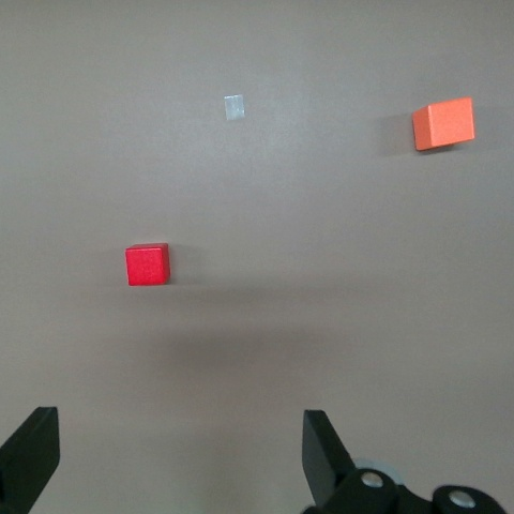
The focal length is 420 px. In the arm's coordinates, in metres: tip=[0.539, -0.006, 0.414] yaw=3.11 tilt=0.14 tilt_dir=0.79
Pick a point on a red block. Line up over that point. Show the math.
Red block: pixel (149, 265)
Going straight down, the gripper lands at: (229, 249)
Gap right in the picture ≈ -0.103 m
Gap up in the picture ≈ -0.012 m
Picture right, in the arm's axes = (cos(yaw), sin(yaw)) = (cos(3.11), sin(3.11)) = (-1.000, 0.032)
Picture up, in the arm's axes = (-sin(yaw), cos(yaw)) = (-0.032, -1.000)
Move = gap right × picture right + gap up × picture up = -0.103 × (-1.000, 0.032) + (-0.012) × (-0.032, -1.000) = (0.103, 0.009) m
New position = tip + move = (0.539, -0.006) + (0.103, 0.009) = (0.642, 0.003) m
Length of the move = √(0.103² + 0.009²) = 0.103 m
Lined up before moving (within 0.02 m)? 0.103 ≥ 0.02, so no
